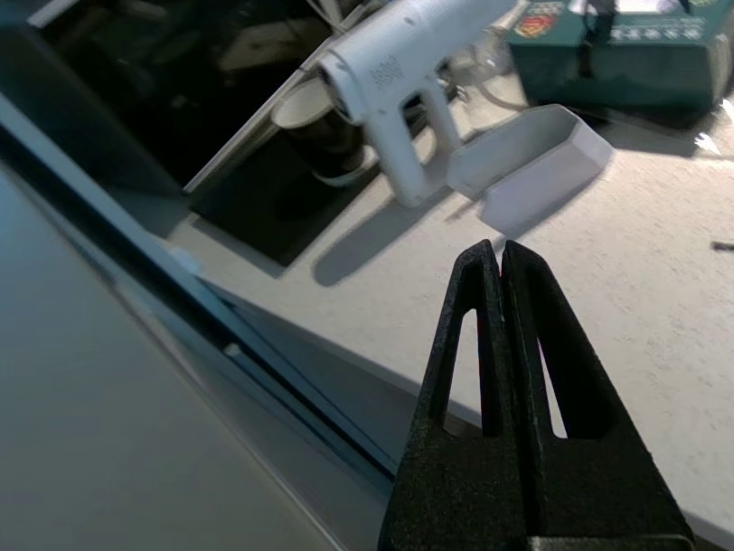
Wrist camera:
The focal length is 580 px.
Prompt: Find the distance between the white spray gun at (412, 62) and the camera. In centimetres, please.
Response: 57.0 cm

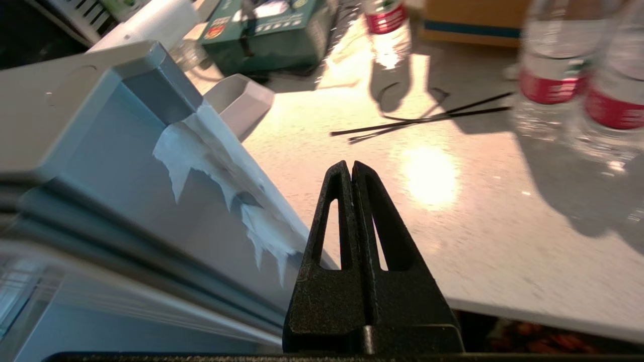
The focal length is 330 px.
Prompt: Find the distance between the spot at pixel (458, 236) and the camera. In centimetres, please.
Response: 36.1 cm

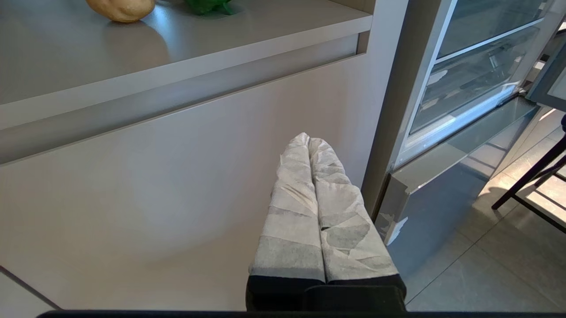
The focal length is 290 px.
Prompt: Find the distance between the spot at pixel (400, 169) and the camera. In centimetres, please.
Response: 60.1 cm

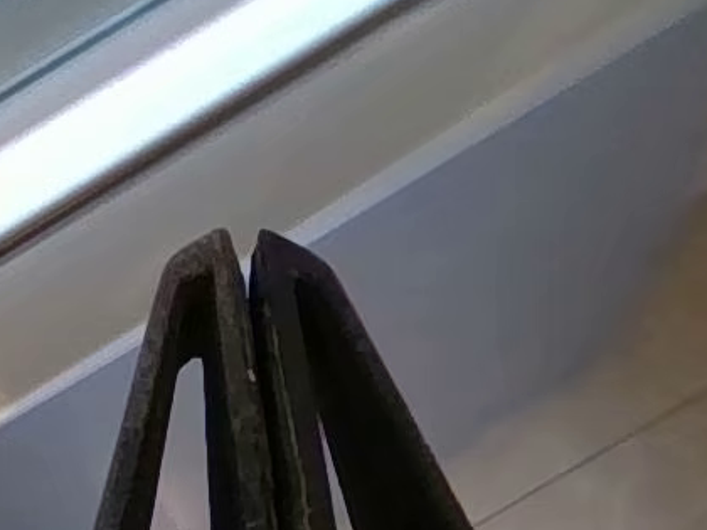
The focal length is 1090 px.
Prompt: Find the distance between the spot at pixel (108, 182) and the camera. In centimetres, please.
Response: 43.7 cm

